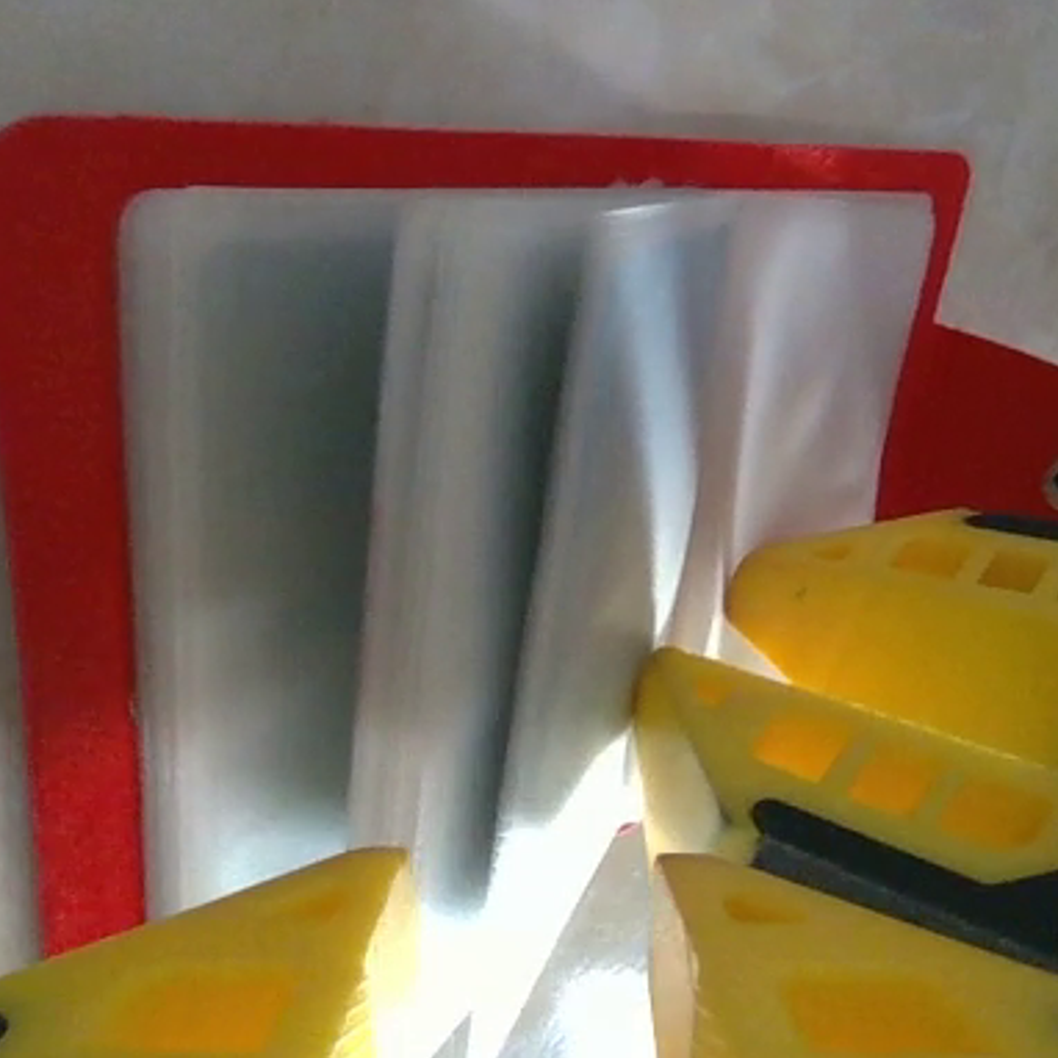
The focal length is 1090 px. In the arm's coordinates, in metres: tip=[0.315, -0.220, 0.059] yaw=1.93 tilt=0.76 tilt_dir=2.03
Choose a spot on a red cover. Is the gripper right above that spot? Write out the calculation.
Red cover: at (990, 414)
Spot straight below the gripper: (300, 729)
Offset right in the picture ≈ 0.127 m
Offset up in the picture ≈ 0.012 m
Picture right, in the arm's axes = (cos(yaw), sin(yaw)) = (cos(1.93), sin(1.93)) = (-0.352, 0.936)
Picture up, in the arm's axes = (-sin(yaw), cos(yaw)) = (-0.936, -0.352)
Move = offset right · picture right + offset up · picture up = 0.127 · (-0.352, 0.936) + 0.012 · (-0.936, -0.352) = (-0.056, 0.115) m
New position = tip + move = (0.315, -0.220) + (-0.056, 0.115) = (0.259, -0.105) m
Length of the move = √((-0.056)² + 0.115²) = 0.128 m
Lined up (within 0.02 m)? 0.128 ≥ 0.02, so no
